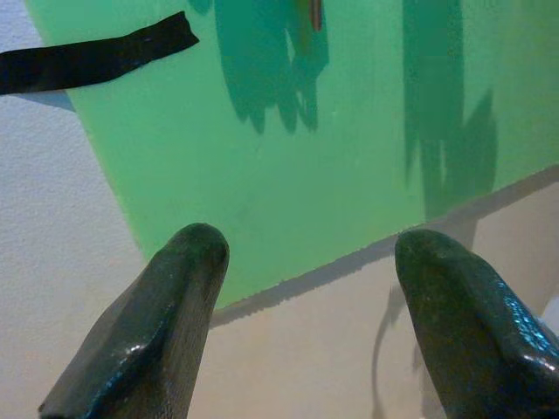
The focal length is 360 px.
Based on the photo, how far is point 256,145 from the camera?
0.678 feet

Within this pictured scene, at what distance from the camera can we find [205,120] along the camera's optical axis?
18.8 cm

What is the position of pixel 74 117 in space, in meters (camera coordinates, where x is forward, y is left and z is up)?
(0.165, 0.099, 0.045)

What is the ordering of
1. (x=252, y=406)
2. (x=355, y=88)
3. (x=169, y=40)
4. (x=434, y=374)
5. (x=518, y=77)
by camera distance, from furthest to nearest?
(x=252, y=406) > (x=518, y=77) > (x=355, y=88) > (x=169, y=40) > (x=434, y=374)

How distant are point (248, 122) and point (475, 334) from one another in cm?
16.2

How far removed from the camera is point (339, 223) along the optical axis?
0.265 metres

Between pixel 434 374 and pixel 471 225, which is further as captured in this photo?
pixel 471 225

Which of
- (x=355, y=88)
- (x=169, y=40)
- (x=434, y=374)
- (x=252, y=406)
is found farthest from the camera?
(x=252, y=406)

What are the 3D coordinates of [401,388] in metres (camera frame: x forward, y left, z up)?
(0.476, -0.159, -0.238)

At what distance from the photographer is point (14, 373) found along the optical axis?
8.47 inches

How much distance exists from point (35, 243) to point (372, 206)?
217 millimetres

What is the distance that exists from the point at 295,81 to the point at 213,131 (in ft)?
0.177

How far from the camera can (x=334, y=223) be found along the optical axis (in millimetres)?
263

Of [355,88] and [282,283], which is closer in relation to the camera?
[355,88]

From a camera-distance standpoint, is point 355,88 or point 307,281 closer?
point 355,88

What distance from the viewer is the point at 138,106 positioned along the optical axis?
0.568ft

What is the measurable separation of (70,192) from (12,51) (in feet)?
0.220

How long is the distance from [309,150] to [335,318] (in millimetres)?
182

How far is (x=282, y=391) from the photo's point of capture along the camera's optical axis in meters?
0.357

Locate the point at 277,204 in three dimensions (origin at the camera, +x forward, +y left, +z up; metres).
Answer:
(0.233, 0.004, 0.005)

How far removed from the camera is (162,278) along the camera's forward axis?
6.9 cm

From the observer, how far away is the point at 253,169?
0.213 m

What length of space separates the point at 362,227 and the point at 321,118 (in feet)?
0.329
